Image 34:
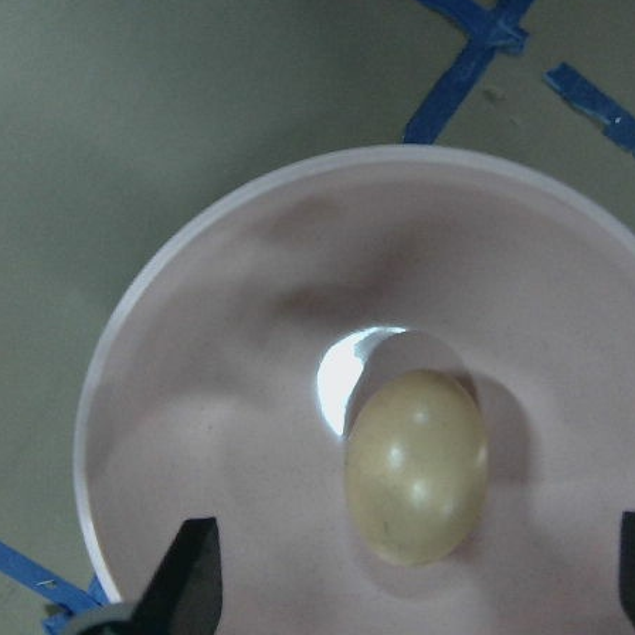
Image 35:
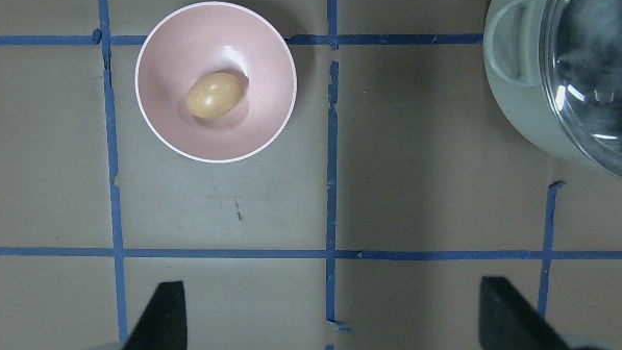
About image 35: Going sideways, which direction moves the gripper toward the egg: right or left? left
